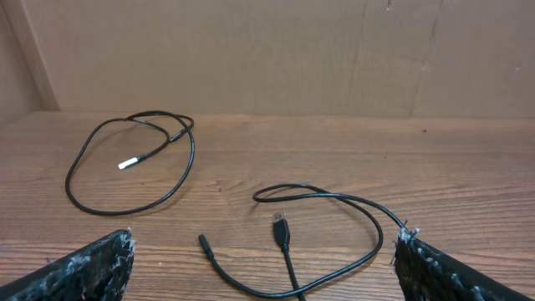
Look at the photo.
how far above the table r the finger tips ~6.6 inches
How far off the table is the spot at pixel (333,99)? ~1.4 inches
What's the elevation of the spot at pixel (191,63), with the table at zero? ~4.3 inches
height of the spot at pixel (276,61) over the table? ~4.6 inches
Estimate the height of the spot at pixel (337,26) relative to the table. ~7.3 inches
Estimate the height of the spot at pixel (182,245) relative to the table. ~0.0 inches
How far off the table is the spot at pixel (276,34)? ~6.7 inches
